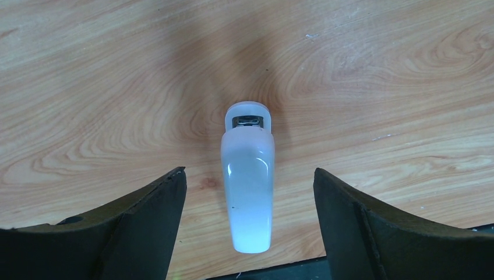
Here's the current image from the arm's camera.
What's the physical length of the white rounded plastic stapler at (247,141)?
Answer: 100 mm.
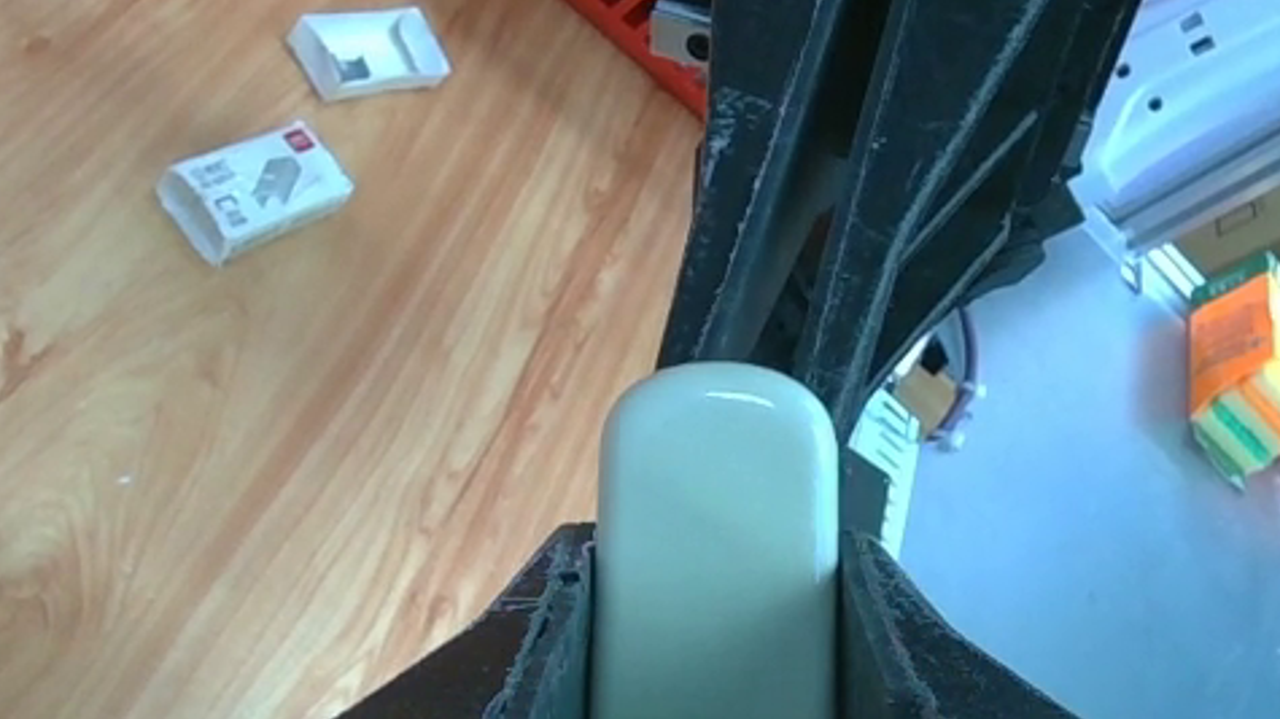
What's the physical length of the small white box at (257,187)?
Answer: 55 mm.
